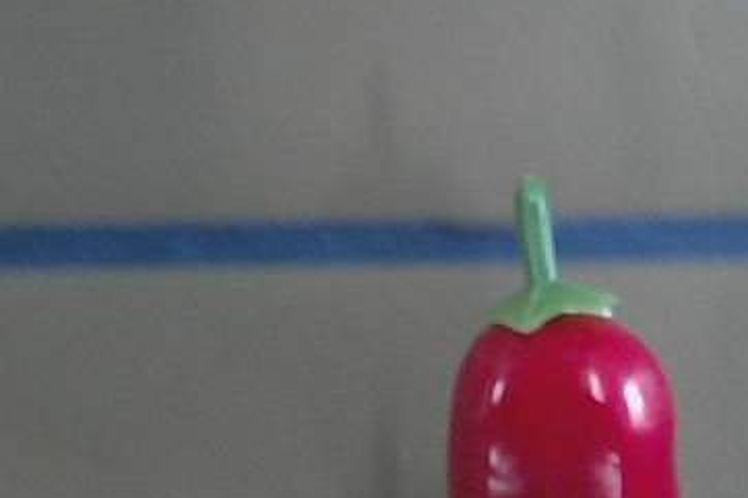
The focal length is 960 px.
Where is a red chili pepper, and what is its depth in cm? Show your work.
Position in the image: (563, 416)
Edges: (451, 441), (672, 441)
Size in the image = 672 - 451 = 221 px
Actual size ≈ 3.7 cm
Depth = focal length * actual size / size in the image = 960 * 3.7 / 221 = 16.1 cm
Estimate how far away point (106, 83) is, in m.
0.214
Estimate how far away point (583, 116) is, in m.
0.213
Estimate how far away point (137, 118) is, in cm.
21.3
